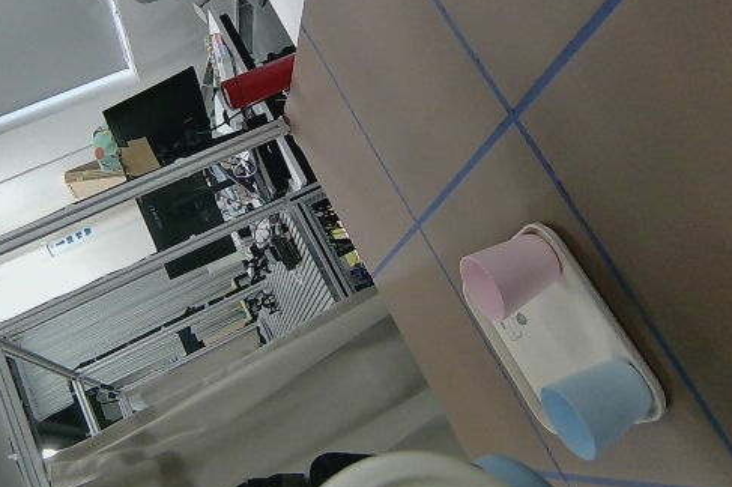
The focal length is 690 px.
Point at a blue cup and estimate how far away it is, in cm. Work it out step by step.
Pixel: (594, 403)
Opposite edges: (556, 431), (640, 376)
Span in pixels = sqrt((640 - 556)^2 + (431 - 376)^2) = 100 px
Physical span ≈ 10.5 cm
Distance = focal length * physical span / span in pixels = 690 * 10.5 / 100 = 72.5 cm
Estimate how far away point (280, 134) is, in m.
1.546
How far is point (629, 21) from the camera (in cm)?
51.5
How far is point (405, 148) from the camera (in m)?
1.006
